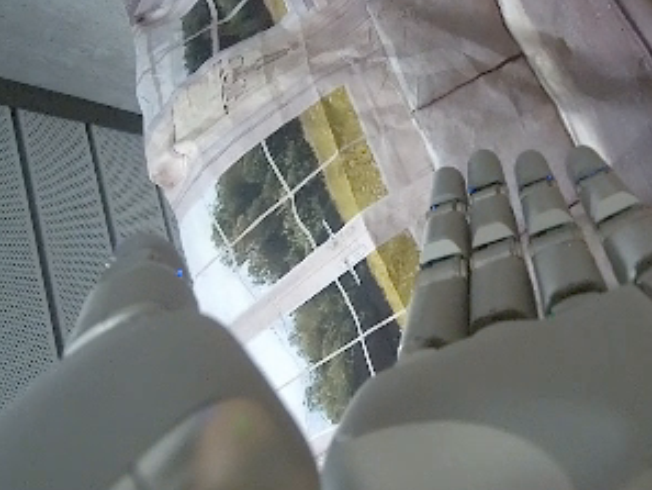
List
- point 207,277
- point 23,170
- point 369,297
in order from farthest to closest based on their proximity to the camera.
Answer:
point 23,170 → point 207,277 → point 369,297

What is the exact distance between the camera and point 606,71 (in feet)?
1.561

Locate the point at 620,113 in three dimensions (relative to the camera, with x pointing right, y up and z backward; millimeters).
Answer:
(310, 129, -457)

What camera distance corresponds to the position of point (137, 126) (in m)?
1.834

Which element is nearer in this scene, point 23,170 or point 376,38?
point 376,38

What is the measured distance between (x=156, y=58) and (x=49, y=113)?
2.944ft

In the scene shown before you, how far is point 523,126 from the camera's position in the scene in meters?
0.495

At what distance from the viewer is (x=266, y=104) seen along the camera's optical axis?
26.06 inches

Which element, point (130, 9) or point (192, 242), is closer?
point (192, 242)

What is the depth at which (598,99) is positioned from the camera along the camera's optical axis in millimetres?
467

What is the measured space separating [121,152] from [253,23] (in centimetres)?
109.8

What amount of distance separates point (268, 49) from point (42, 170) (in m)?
1.063

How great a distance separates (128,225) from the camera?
66.64 inches

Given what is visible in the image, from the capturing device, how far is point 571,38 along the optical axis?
50.1 cm

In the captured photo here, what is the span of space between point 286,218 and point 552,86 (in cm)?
35.3

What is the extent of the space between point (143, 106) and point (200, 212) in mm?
239

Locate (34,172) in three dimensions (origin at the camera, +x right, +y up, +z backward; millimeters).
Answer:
(-726, 184, -1531)

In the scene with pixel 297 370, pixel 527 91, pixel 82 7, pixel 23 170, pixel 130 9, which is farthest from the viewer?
pixel 23 170

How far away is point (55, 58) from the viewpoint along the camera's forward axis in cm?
152.6

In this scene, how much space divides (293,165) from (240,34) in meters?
0.260

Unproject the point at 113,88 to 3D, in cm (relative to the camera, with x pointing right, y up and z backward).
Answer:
(-61.7, 44.7, -170.7)

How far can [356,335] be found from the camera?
2.004 ft

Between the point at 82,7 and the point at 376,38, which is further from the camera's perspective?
the point at 82,7
